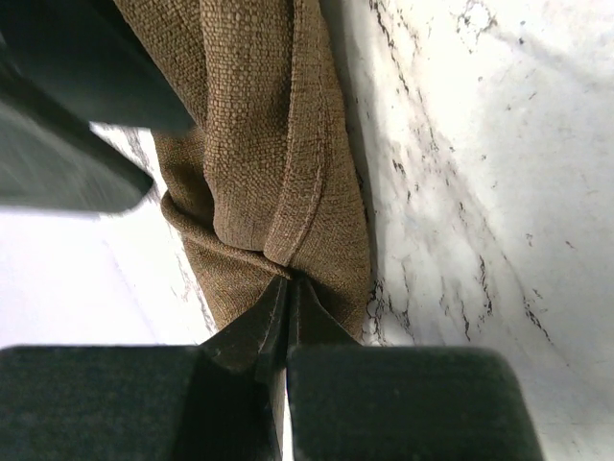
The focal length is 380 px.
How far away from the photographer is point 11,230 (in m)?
0.488

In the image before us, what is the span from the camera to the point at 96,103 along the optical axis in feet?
0.359

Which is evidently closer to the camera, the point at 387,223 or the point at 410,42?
the point at 410,42

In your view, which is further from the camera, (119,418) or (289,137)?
(289,137)

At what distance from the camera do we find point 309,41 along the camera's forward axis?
3.47 inches

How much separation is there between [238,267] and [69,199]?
0.076 meters

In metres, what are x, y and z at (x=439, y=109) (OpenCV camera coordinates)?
(0.030, -0.029, 0.085)

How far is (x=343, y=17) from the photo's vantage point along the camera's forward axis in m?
0.093

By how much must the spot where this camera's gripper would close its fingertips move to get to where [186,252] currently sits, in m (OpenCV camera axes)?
(-0.048, -0.011, 0.017)

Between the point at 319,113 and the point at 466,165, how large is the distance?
1.50 inches

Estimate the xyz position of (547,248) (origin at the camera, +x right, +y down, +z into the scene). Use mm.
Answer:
(52, 3, 81)

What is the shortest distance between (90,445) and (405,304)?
0.108 m

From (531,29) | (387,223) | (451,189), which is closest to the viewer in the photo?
(531,29)

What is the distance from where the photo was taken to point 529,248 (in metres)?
0.084

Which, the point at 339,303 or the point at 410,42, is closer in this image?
the point at 410,42

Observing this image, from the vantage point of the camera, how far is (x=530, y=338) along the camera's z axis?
9.4cm

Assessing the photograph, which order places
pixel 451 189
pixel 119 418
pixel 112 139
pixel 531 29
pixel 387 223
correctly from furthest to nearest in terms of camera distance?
pixel 112 139 > pixel 387 223 > pixel 451 189 > pixel 531 29 > pixel 119 418

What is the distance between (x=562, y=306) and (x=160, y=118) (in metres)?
0.116

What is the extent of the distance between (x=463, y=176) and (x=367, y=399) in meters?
0.071

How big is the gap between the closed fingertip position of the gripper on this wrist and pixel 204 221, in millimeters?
45

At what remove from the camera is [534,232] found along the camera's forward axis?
8.1cm

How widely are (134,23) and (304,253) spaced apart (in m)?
0.074

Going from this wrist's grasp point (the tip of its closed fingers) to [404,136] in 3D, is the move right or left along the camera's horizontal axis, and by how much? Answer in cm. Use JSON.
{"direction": "right", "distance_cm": 3.1}

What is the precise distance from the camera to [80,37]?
0.322 ft

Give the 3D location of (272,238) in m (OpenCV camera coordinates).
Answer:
(-0.012, 0.001, 0.118)

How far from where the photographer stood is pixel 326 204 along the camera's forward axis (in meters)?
0.108

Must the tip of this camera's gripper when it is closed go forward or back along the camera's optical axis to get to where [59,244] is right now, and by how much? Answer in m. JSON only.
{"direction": "forward", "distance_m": 0.372}
